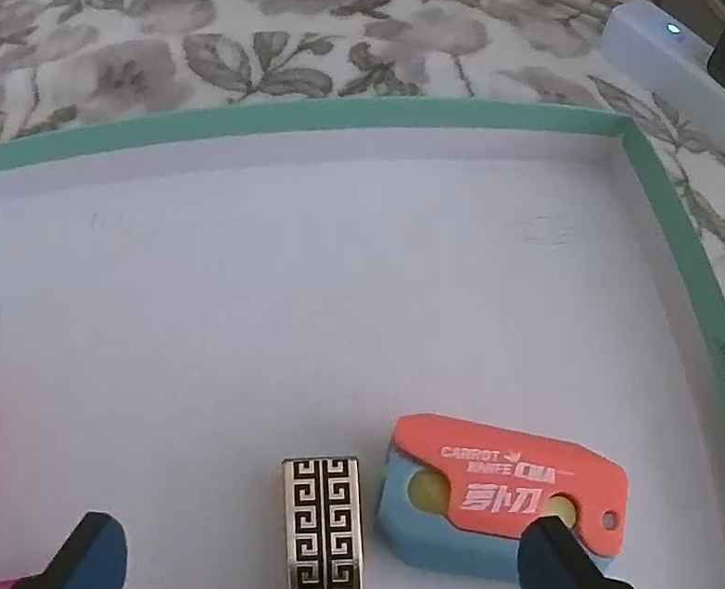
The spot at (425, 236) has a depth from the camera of 8.3 inches.
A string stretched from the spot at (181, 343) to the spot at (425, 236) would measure 3.8 inches.
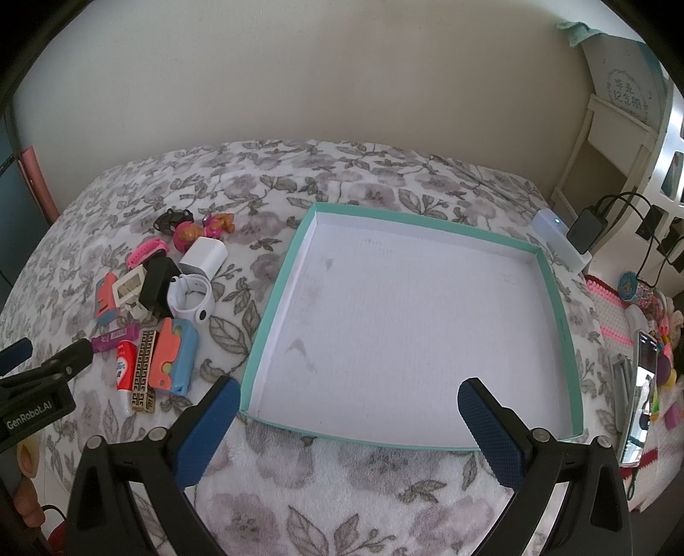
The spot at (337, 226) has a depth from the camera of 12.0 inches.
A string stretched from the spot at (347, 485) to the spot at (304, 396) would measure 3.1 inches.
